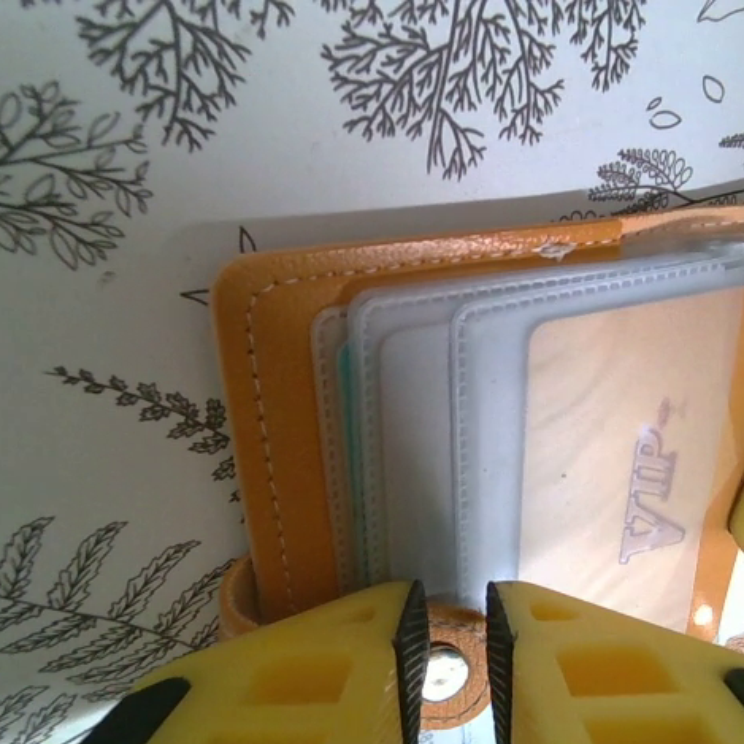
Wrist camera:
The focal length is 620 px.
Centering the tool tip on the orange credit card located at x=630, y=444 calls for a sideways translation of 2.8 cm to the right.
In the eye-in-hand camera, the up/down gap between the gripper's aim and the orange credit card located at x=630, y=444 is 1.9 cm up.
Moving straight along its axis, the tool tip reaches the level of the orange credit card located at x=630, y=444 after 1.7 cm.
